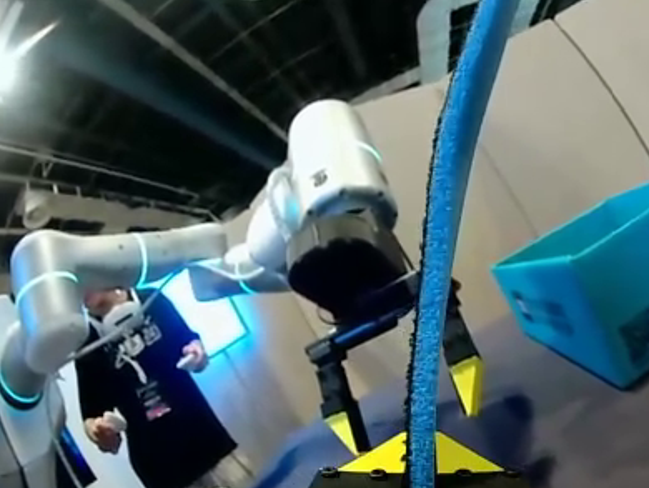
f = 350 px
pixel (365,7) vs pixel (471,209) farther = Pixel (365,7).
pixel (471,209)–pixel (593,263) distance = 5.0 ft.
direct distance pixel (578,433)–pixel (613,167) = 5.8 ft.
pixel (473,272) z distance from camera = 5.2 ft.
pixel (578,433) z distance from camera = 0.7 ft.
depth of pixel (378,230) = 0.9 ft.
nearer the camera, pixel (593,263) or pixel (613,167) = Pixel (593,263).
